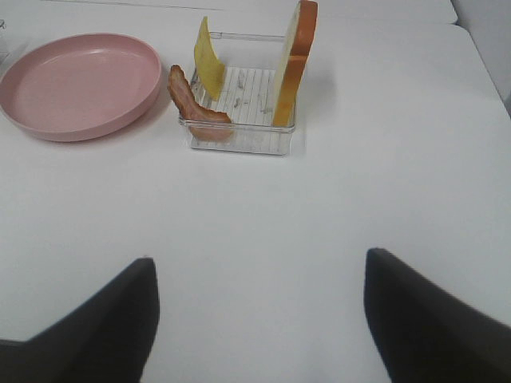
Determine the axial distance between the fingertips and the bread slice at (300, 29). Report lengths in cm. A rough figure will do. 34 centimetres
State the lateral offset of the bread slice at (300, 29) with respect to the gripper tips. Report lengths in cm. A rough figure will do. right 5 centimetres
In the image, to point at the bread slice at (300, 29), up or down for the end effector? up
